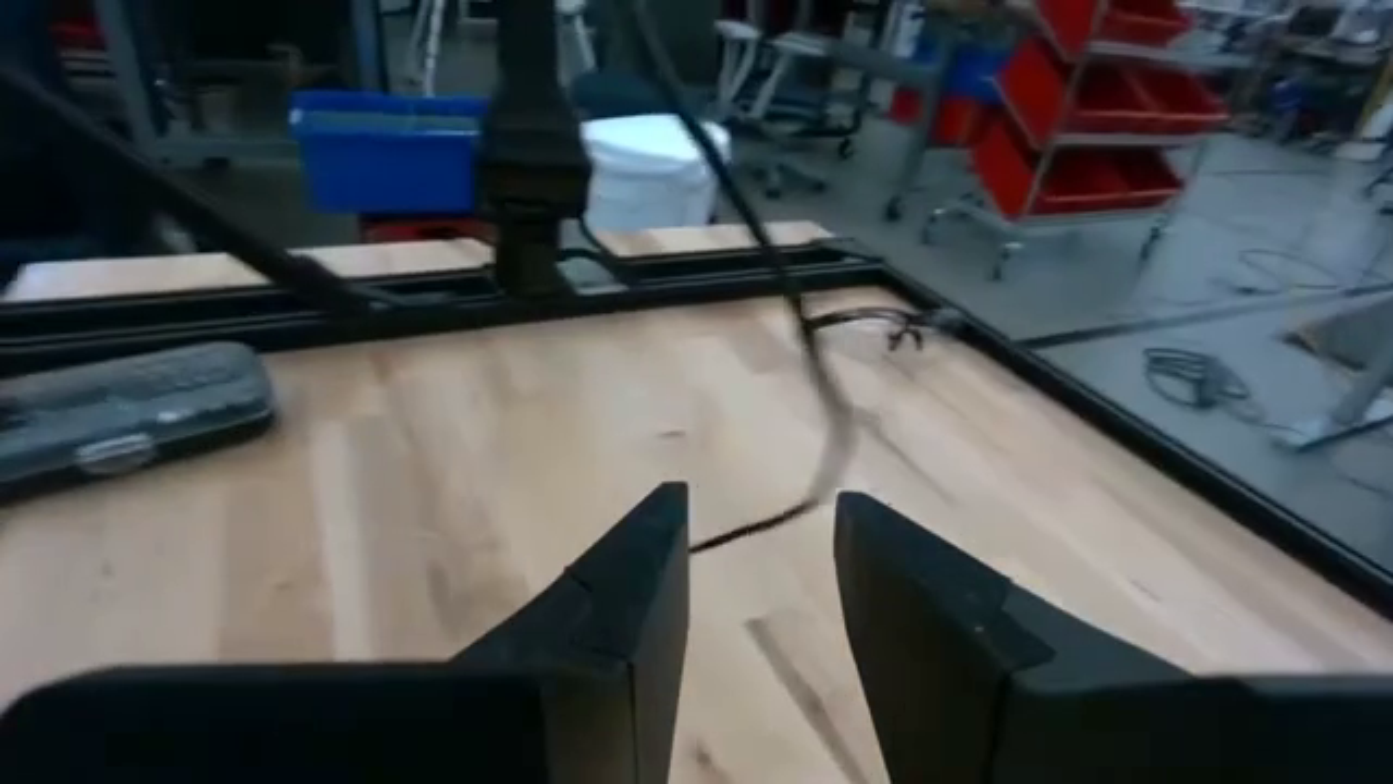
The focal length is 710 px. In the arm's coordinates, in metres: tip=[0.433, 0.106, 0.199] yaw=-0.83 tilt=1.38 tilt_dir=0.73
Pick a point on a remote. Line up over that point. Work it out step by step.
Remote: at (109, 417)
Spot straight below the gripper: below the picture
Error right in the picture ≈ -0.316 m
Error up in the picture ≈ 0.224 m
Picture right, in the arm's axes = (cos(yaw), sin(yaw)) = (cos(-0.83), sin(-0.83)) = (0.675, -0.738)
Picture up, in the arm's axes = (-sin(yaw), cos(yaw)) = (0.738, 0.675)
Move = error right × picture right + error up × picture up = -0.316 × (0.675, -0.738) + 0.224 × (0.738, 0.675) = (-0.048, 0.384) m
Target = tip + move = (0.433, 0.106) + (-0.048, 0.384) = (0.385, 0.490) m
Length of the move = √((-0.048)² + 0.384²) = 0.387 m
Lined up to begin with (within 0.02 m)? 0.387 ≥ 0.02, so no
